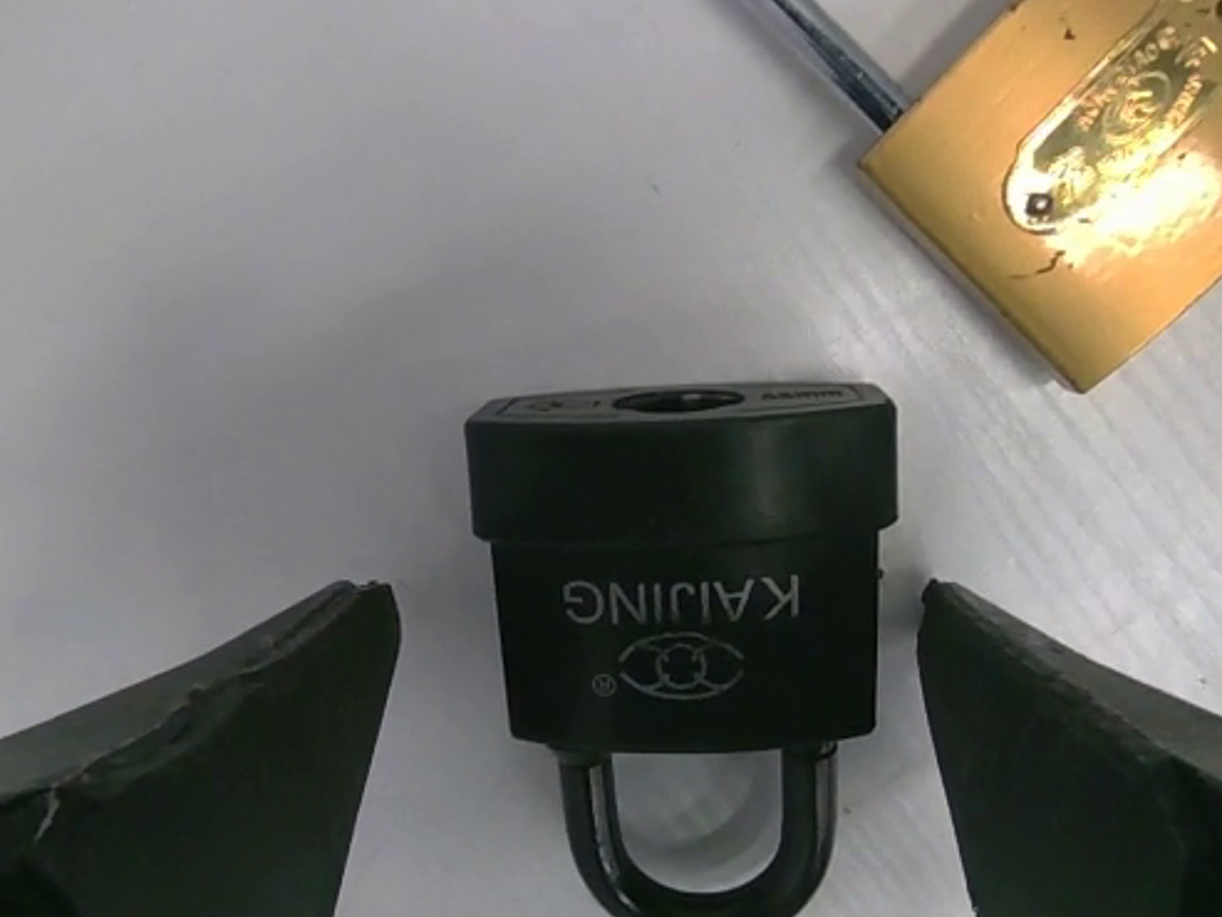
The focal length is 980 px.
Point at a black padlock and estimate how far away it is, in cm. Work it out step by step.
Position in the image: (685, 536)
Opposite edges: (507, 675), (876, 658)
Size in pixels = sqrt((876 - 507)^2 + (675 - 658)^2) = 369 px
True size ≈ 5.0 cm
Distance = focal length * true size / size in pixels = 980 * 5.0 / 369 = 13.3 cm
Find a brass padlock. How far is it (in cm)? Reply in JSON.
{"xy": [1163, 97], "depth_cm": 11.9}
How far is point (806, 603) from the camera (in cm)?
12.6
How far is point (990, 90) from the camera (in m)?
0.121
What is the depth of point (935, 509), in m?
0.148
